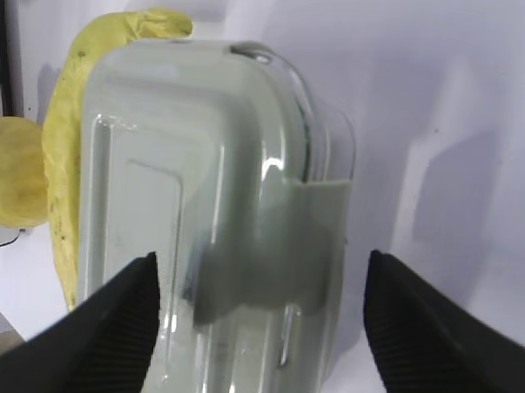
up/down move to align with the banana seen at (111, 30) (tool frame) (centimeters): up: 5.9
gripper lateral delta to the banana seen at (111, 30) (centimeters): left: 6.5
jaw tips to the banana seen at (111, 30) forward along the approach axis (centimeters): 11.2
